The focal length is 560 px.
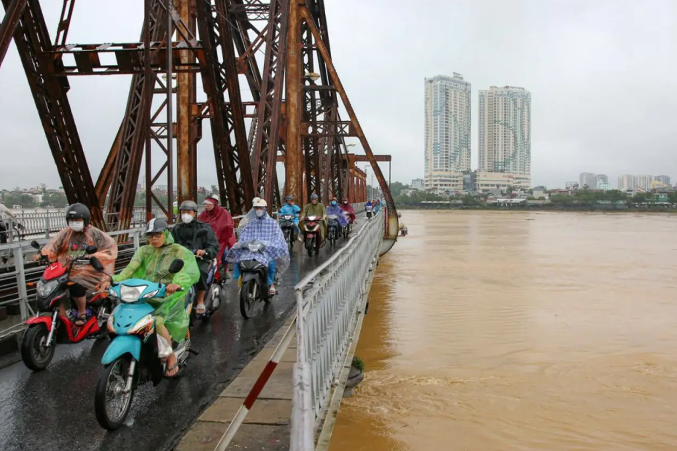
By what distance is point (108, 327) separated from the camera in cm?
397

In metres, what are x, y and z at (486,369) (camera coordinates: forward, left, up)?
(8.98, -2.39, -2.34)

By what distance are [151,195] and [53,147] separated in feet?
7.11

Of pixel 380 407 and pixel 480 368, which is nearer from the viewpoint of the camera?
pixel 380 407

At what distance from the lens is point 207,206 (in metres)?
7.45

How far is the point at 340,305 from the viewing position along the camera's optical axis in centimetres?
507

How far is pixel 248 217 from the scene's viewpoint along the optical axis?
805 cm

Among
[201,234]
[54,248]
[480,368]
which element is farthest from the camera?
[480,368]

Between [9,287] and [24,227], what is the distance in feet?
25.3

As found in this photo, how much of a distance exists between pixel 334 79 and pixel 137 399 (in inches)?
510

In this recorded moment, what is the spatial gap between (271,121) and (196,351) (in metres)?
7.87

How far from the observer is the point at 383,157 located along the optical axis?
25.1 meters

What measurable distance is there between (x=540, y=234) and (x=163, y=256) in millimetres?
48151

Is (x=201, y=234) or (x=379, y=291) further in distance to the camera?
(x=379, y=291)

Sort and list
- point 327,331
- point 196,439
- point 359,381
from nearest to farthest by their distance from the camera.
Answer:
point 196,439
point 327,331
point 359,381

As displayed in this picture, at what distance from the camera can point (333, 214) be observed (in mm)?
16740

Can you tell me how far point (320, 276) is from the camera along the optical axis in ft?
15.0

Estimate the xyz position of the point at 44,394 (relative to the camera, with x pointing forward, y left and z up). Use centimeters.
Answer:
(445, 228, -131)

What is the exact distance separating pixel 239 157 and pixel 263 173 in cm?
265

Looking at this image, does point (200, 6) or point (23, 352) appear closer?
point (23, 352)

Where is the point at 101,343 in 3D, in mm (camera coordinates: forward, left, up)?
(5932, 2453, -1223)

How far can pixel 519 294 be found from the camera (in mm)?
16952

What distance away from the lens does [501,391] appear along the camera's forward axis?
7938 mm
